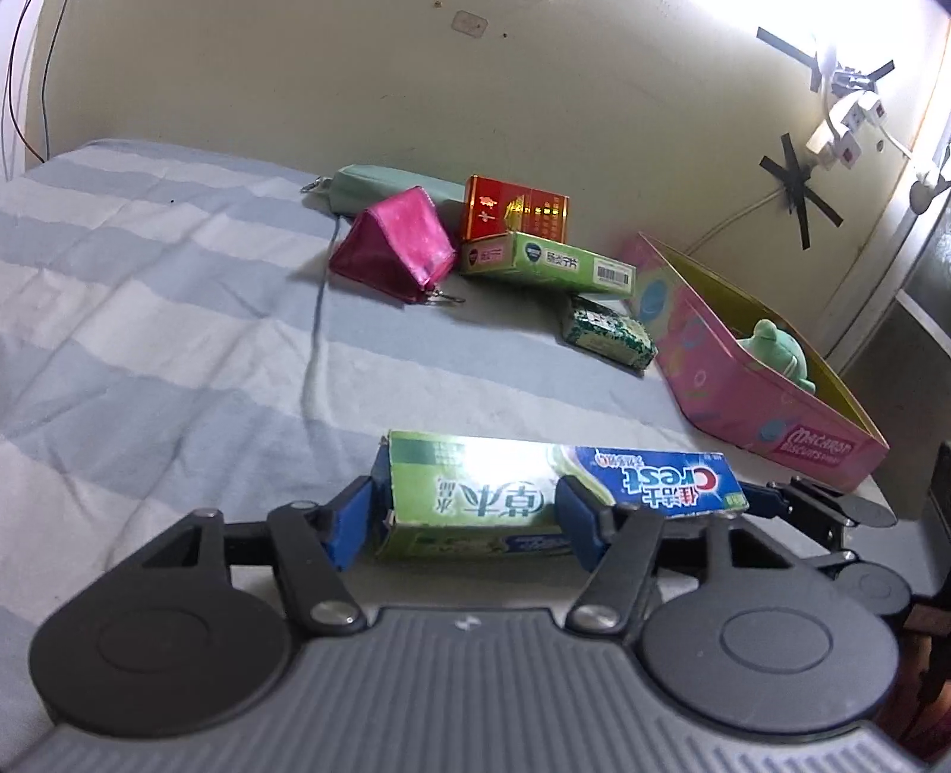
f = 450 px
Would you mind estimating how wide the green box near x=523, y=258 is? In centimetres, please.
3.3 centimetres.

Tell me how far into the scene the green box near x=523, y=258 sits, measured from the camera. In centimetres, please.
29.3 centimetres.

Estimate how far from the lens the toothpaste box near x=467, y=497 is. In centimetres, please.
13.4 centimetres.

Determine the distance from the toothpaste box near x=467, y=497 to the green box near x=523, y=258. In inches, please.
8.0 inches.

